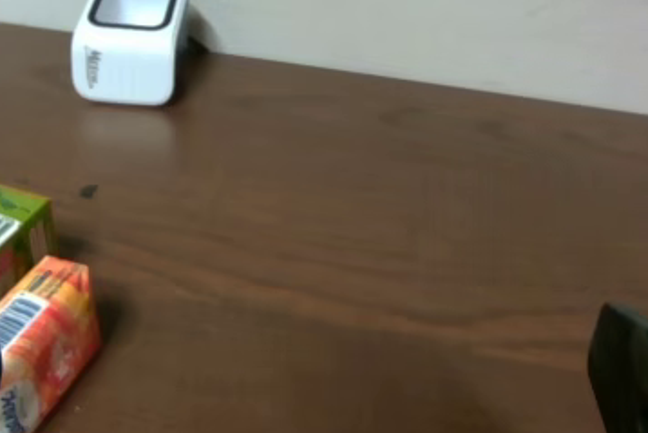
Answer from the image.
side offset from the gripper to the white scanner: Left: 13.2 centimetres
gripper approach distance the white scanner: 40.4 centimetres
